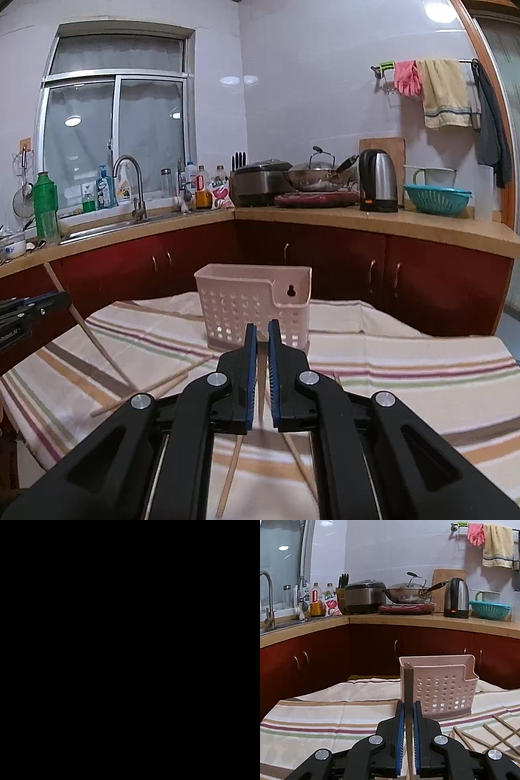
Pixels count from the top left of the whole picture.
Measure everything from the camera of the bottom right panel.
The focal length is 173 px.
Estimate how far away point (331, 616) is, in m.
1.04
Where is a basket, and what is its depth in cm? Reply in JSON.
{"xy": [438, 687], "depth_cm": 36.8}
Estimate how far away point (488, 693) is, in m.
0.51
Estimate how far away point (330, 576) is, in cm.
136.9
